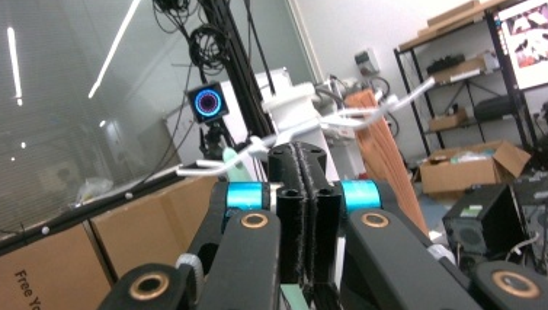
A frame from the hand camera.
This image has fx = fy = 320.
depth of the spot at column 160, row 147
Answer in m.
About 2.745 m
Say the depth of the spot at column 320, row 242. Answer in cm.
About 8.7 cm
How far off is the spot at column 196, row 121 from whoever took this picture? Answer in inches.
About 46.1 in
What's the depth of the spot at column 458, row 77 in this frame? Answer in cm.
About 269.3 cm
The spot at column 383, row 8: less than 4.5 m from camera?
Yes
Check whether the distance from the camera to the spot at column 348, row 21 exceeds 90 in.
Yes
